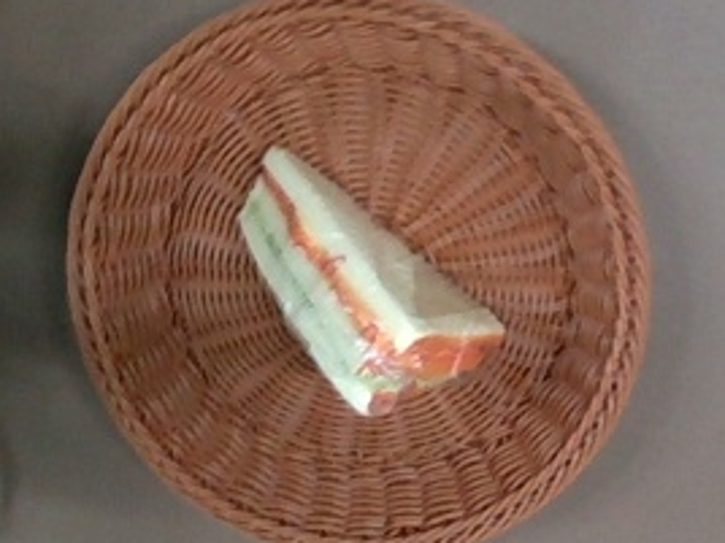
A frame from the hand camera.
> Find the basket. Give the pixel, then the depth in cm. If something is missing from the image, reply missing.
(358, 274), 48 cm
